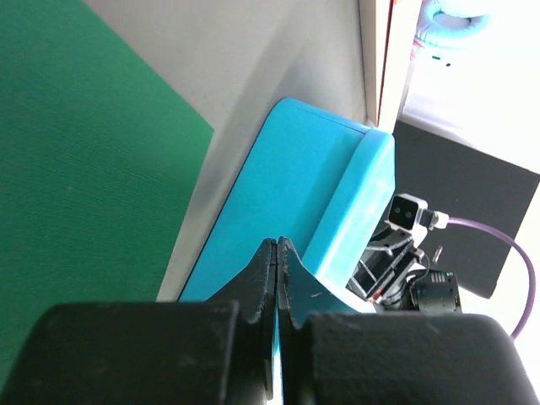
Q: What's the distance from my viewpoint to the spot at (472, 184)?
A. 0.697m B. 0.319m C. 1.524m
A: A
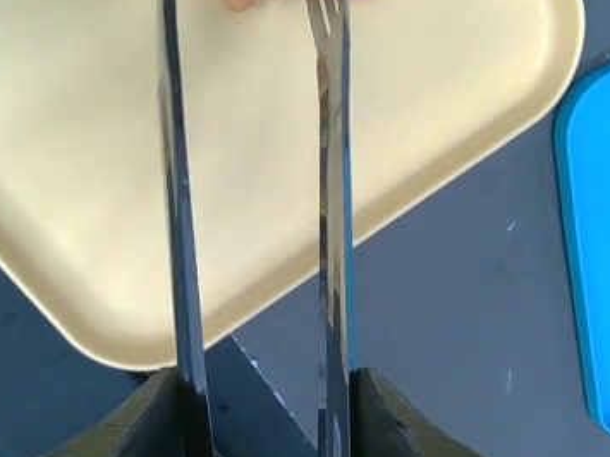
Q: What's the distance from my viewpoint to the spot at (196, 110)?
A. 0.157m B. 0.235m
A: B
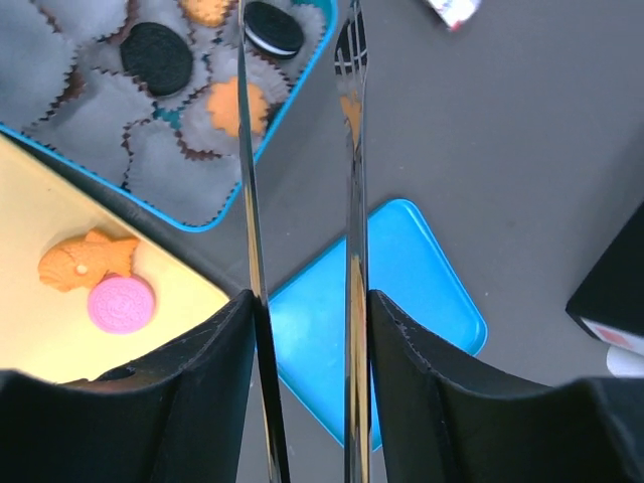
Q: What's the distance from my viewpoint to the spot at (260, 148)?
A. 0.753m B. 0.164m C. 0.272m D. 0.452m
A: C
